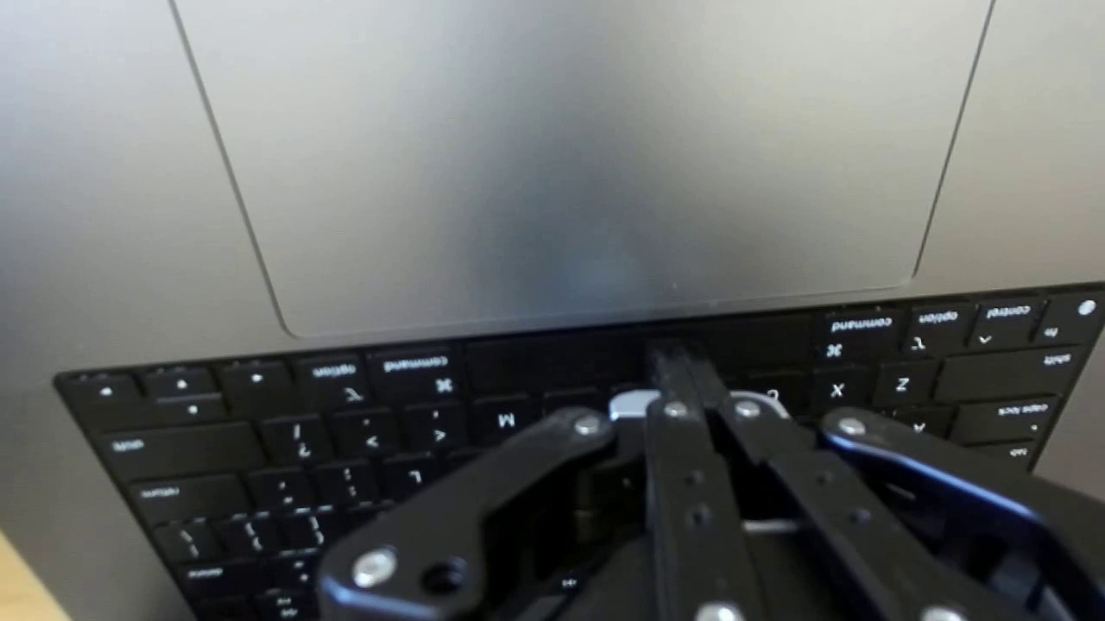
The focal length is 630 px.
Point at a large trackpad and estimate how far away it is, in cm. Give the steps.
Pixel: (515, 162)
Endpoints: (232, 167), (941, 167)
Apparent size = 941 - 232 = 709 px
Actual size ~ 15.9 cm
Distance from the camera = focal length * actual size / apparent size = 630 * 15.9 / 709 = 14.1 cm
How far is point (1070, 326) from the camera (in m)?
0.177
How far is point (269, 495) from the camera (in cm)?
18.6
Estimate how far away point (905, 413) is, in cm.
18.9
